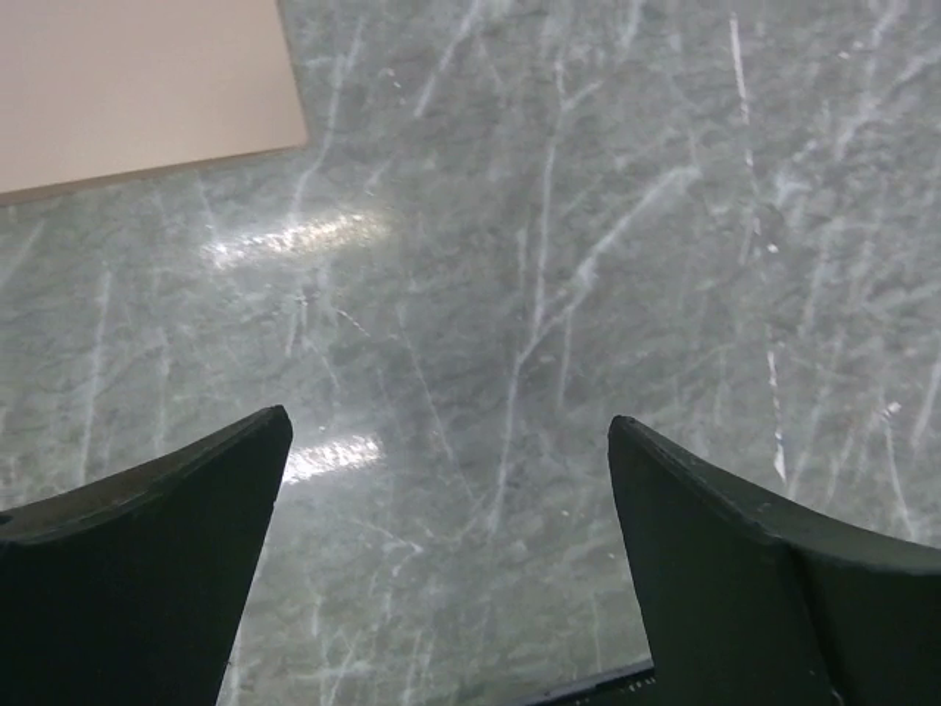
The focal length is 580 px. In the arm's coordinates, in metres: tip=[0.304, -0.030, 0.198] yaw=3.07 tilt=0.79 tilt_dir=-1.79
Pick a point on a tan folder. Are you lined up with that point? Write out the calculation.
Tan folder: at (119, 87)
Where the gripper would land, going straight down: (411, 355)
Gap right in the picture ≈ -0.150 m
Gap up in the picture ≈ 0.139 m
Picture right, in the arm's axes = (cos(yaw), sin(yaw)) = (cos(3.07), sin(3.07)) = (-0.997, 0.072)
Picture up, in the arm's axes = (-sin(yaw), cos(yaw)) = (-0.072, -0.997)
Move = gap right × picture right + gap up × picture up = -0.150 × (-0.997, 0.072) + 0.139 × (-0.072, -0.997) = (0.140, -0.149) m
Goal = tip + move = (0.304, -0.030) + (0.140, -0.149) = (0.444, -0.179) m
Length of the move = √(0.140² + (-0.149)²) = 0.204 m
Lined up (within 0.02 m)? 0.204 ≥ 0.02, so no
